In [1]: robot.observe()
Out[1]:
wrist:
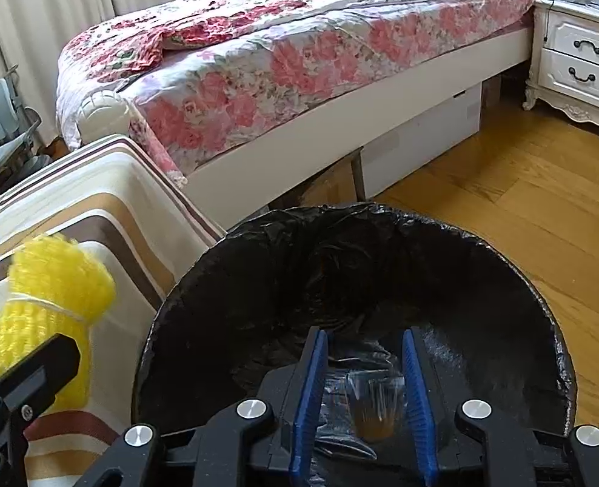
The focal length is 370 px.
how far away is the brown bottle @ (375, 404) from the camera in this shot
Approx. 10.8 inches.
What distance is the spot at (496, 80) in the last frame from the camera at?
Approx. 53.8 inches.
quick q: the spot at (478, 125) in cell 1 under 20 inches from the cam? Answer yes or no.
No.
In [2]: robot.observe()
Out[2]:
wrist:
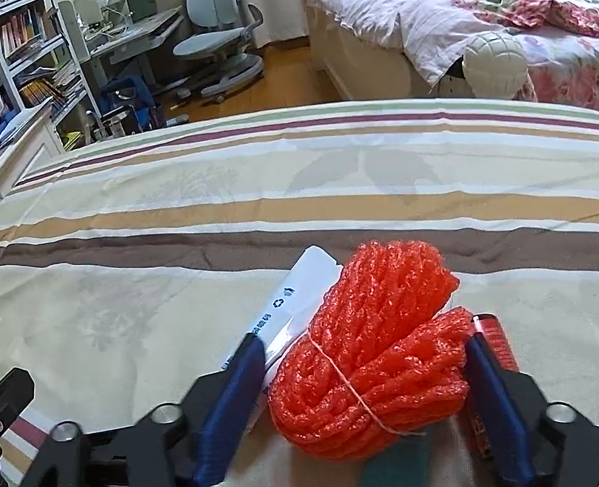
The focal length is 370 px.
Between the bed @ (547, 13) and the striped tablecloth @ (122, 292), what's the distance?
Approx. 26.3 inches.
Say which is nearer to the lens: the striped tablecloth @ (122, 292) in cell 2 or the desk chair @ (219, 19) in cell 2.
The striped tablecloth.
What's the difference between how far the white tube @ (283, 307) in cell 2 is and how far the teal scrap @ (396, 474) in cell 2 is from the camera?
Approx. 1.4 inches.
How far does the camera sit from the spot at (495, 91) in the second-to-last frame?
Approx. 55.1 inches.
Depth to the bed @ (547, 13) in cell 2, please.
Approx. 16.4 inches.
